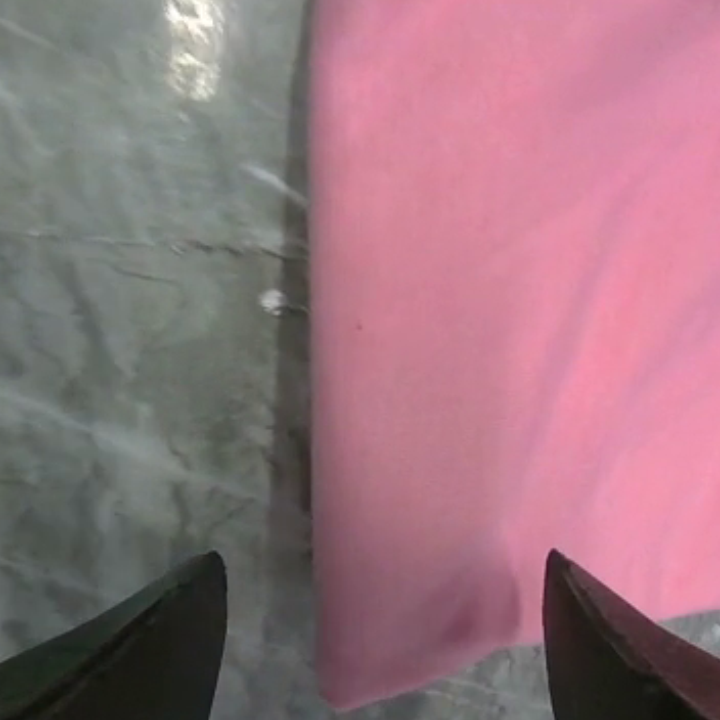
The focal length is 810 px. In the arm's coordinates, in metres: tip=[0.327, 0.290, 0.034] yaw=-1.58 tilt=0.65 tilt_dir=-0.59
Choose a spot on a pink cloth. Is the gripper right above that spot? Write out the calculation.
Pink cloth: at (682, 262)
Spot straight below the gripper: (376, 570)
Error right in the picture: about 0.072 m
Error up in the picture: about 0.053 m
Picture right, in the arm's axes = (cos(yaw), sin(yaw)) = (cos(-1.58), sin(-1.58)) = (-0.009, -1.000)
Picture up, in the arm's axes = (-sin(yaw), cos(yaw)) = (1.000, -0.009)
Move = error right * picture right + error up * picture up = 0.072 * (-0.009, -1.000) + 0.053 * (1.000, -0.009) = (0.052, -0.072) m
New position = tip + move = (0.327, 0.290) + (0.052, -0.072) = (0.379, 0.218) m
Length of the move = sqrt(0.052^2 + (-0.072)^2) = 0.089 m
Lined up (within 0.02 m)? 0.089 >= 0.02, so no
